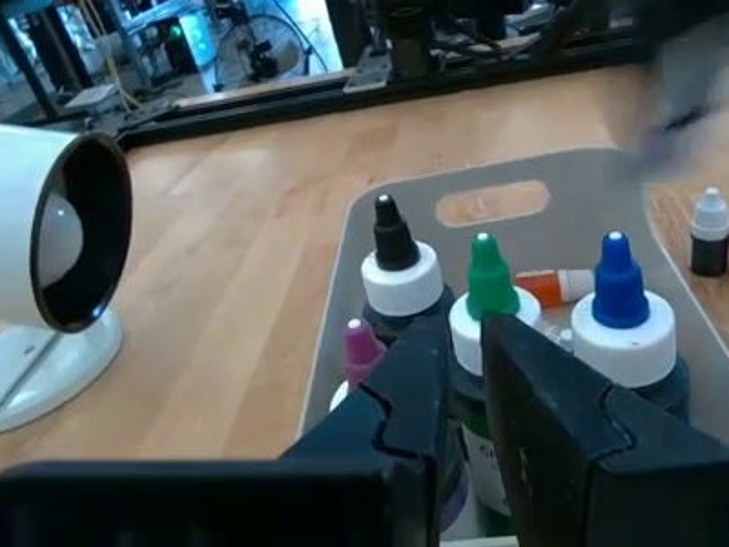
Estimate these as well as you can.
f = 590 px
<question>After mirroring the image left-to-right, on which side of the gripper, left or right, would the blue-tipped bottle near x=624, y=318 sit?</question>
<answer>left</answer>
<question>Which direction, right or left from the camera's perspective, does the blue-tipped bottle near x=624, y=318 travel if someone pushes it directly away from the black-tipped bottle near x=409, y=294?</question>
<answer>right</answer>
